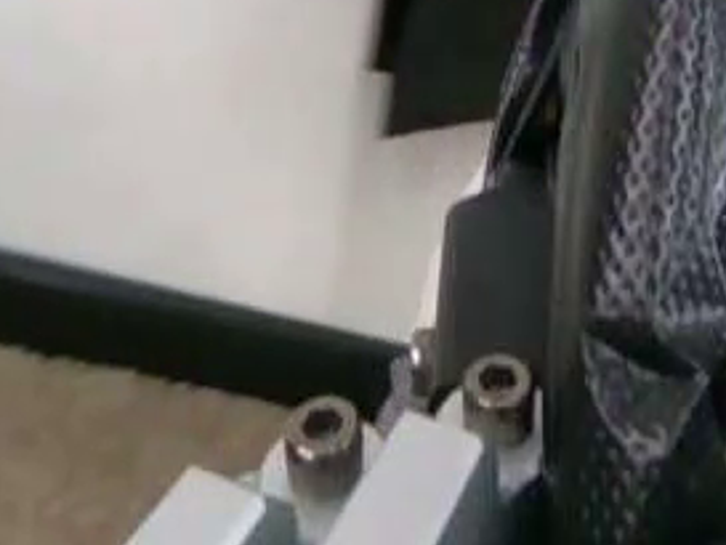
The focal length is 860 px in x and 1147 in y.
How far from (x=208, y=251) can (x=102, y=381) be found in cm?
8.7

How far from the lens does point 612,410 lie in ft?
0.275

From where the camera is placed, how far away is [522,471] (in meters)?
0.093

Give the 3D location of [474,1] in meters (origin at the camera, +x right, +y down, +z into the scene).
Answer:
(0.049, -0.087, 0.363)

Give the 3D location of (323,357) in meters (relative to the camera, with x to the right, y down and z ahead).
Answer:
(-0.021, 0.038, 0.530)

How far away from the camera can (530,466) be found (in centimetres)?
9.3

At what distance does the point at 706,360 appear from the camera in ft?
0.275

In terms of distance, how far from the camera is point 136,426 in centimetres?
51.0

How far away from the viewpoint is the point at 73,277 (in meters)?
0.490

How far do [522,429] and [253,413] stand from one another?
452 millimetres

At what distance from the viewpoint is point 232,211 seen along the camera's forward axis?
1.551 ft

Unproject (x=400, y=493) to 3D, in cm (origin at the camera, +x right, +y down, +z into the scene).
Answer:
(0.4, 1.5, 8.1)

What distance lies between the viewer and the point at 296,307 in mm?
513

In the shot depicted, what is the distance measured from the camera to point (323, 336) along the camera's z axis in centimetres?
52.3

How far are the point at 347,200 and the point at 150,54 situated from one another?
0.381ft

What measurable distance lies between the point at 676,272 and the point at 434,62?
299mm
